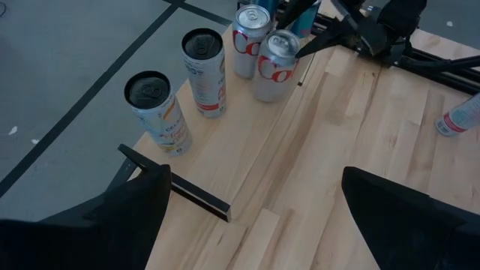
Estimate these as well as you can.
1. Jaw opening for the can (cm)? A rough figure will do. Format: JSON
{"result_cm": 6}
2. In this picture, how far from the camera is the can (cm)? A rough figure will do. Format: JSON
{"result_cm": 37}
